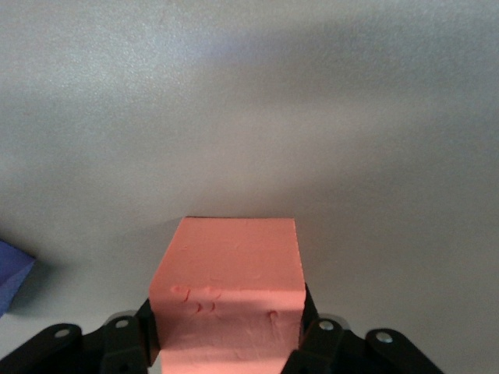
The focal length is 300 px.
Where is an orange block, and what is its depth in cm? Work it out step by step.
Position in the image: (228, 288)
Endpoints: (150, 295), (304, 295)
Apparent size = 304 - 150 = 154 px
Real size ~ 6.1 cm
Distance from the camera = focal length * real size / apparent size = 300 * 6.1 / 154 = 11.9 cm
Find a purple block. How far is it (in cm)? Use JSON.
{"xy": [16, 264], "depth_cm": 17.9}
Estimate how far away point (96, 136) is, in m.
0.155
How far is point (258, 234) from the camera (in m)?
0.155
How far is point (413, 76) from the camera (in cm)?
13.8
